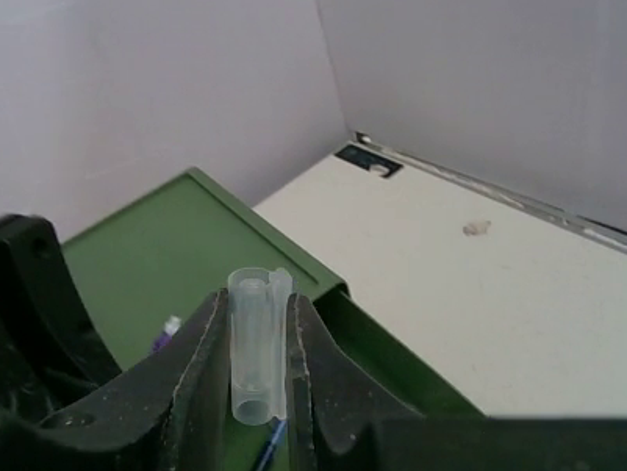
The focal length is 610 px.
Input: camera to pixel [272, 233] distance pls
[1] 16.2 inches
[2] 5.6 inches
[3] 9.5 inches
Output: [1]
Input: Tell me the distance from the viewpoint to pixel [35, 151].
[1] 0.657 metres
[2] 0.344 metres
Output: [1]
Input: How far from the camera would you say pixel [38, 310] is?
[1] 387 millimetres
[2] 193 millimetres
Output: [2]
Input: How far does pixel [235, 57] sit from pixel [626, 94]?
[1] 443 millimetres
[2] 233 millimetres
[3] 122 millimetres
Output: [1]
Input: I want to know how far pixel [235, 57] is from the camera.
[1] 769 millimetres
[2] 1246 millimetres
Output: [1]
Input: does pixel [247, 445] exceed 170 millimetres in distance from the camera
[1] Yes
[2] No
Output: [1]
